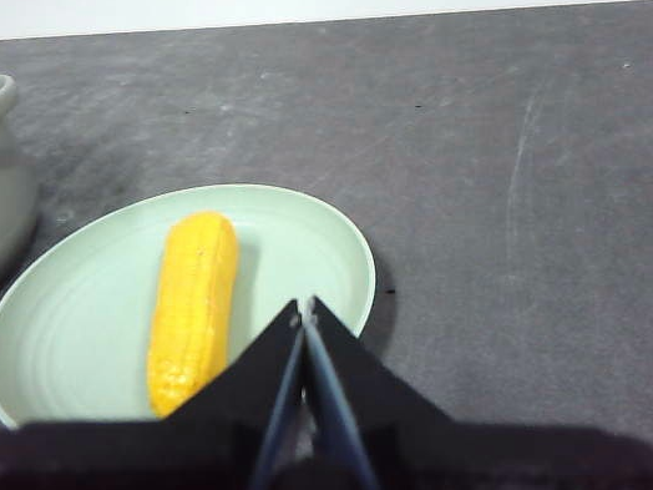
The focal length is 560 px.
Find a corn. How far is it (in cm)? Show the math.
Location: (188, 339)
Edges: (156, 310), (228, 318)
Size in pixels = sqrt((228 - 156)**2 + (318 - 310)**2) = 72 px
Actual size ~ 3.4 cm
Depth = focal length * actual size / size in pixels = 560 * 3.4 / 72 = 26.4 cm
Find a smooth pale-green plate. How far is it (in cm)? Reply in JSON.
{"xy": [66, 336], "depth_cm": 30.6}
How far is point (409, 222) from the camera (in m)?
0.37
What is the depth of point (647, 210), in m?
0.34
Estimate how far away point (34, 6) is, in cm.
84.8
